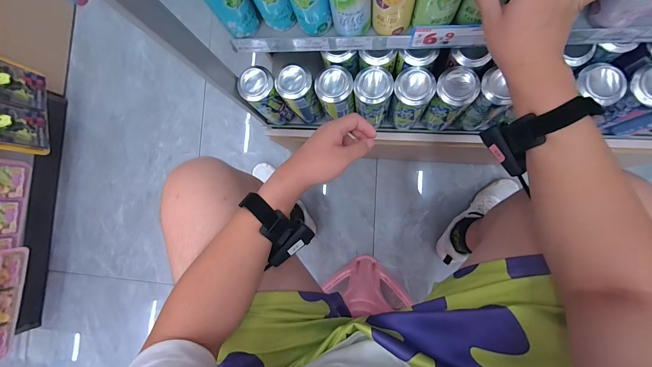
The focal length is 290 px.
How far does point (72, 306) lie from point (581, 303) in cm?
168.5

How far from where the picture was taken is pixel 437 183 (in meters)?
0.908

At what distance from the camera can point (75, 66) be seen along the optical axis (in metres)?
1.324

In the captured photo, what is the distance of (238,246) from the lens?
0.342 metres

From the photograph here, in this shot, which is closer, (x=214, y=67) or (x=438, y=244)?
(x=214, y=67)

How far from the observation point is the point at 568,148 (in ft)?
0.957

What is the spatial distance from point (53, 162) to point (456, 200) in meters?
1.610

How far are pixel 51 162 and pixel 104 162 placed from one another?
23.6 centimetres

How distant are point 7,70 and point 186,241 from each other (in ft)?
3.994

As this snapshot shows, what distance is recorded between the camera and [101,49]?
4.151 ft

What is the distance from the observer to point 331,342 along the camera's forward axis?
0.411 meters

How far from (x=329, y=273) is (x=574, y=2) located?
2.742ft

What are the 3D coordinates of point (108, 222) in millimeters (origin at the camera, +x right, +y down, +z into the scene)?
(-896, 162, 1177)

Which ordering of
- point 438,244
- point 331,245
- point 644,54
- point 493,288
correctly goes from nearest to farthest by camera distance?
point 493,288, point 644,54, point 438,244, point 331,245

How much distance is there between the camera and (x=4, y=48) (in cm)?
113.8

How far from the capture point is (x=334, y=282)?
81.9 cm

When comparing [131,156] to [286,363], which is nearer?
[286,363]

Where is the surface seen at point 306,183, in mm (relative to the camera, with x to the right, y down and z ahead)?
(-25, 0, 367)

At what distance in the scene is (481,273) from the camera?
0.411 m

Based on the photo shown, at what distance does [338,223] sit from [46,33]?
1.518 meters

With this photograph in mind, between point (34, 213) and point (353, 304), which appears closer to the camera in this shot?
point (353, 304)

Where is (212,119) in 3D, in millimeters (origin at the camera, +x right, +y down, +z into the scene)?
(-421, -236, 1058)

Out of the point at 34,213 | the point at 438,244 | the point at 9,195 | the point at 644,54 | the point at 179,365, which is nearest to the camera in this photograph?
the point at 179,365
